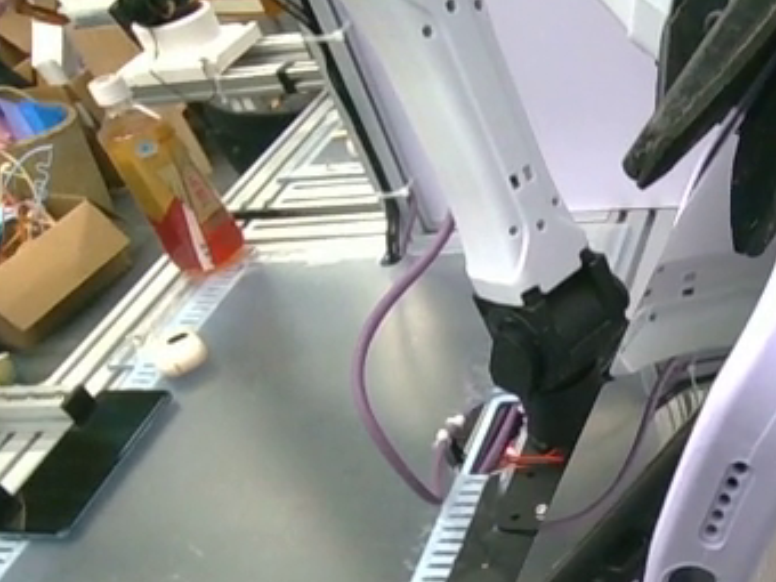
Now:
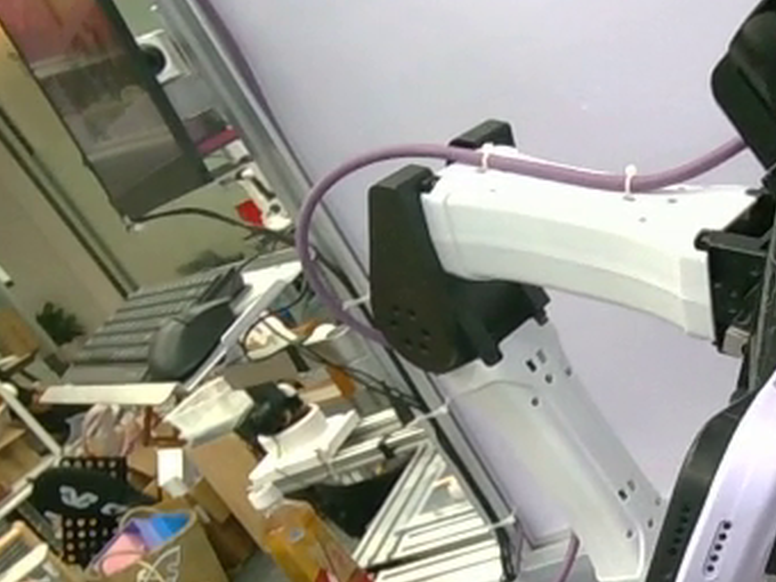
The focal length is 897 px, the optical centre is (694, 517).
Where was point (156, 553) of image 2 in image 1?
[24, 146]
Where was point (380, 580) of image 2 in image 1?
[249, 229]
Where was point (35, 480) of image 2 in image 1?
out of view
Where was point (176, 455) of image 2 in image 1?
[56, 34]
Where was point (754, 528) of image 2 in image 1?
moved
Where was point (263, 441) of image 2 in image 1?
[138, 32]
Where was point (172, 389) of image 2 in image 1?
out of view
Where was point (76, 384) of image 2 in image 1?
out of view
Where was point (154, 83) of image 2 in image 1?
out of view
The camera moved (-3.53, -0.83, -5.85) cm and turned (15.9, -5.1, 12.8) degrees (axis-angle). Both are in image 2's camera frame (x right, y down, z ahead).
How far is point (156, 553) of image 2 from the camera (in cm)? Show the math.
In image 1: (24, 146)
Lens distortion: too large to triangulate
Estimated depth ≈ 294.6 cm
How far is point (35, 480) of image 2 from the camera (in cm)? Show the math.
In image 1: out of view, so can't triangulate
Estimated depth ≈ 315.5 cm
